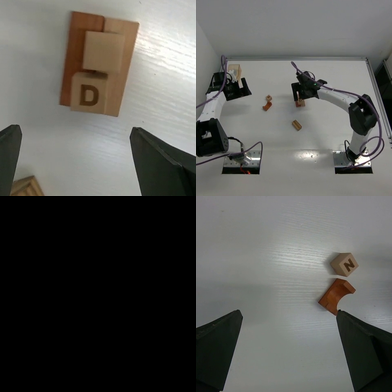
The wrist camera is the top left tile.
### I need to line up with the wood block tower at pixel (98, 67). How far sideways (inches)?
0.8in right.

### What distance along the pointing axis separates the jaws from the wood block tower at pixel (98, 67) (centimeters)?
5.8cm.

